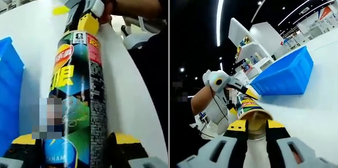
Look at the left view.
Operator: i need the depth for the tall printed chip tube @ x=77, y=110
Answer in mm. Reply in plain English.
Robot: The estimated depth of the tall printed chip tube @ x=77, y=110 from the camera is 85 millimeters.
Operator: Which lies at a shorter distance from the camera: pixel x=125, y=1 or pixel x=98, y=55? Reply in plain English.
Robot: The nearer to the camera, of pixel x=125, y=1 and pixel x=98, y=55, is pixel x=98, y=55.
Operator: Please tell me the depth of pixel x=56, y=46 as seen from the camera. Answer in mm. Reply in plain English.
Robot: The range from the camera to pixel x=56, y=46 is 241 millimeters.
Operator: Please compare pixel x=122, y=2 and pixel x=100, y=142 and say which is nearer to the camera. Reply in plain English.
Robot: Of pixel x=100, y=142 and pixel x=122, y=2, the one nearer the lens is pixel x=100, y=142.
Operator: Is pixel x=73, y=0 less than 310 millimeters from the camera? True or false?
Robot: True
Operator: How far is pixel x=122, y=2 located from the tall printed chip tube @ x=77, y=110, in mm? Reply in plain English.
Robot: The distance of pixel x=122, y=2 from the tall printed chip tube @ x=77, y=110 is about 293 millimeters.
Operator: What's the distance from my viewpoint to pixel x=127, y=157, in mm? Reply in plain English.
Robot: The camera is separated from pixel x=127, y=157 by 64 millimeters.
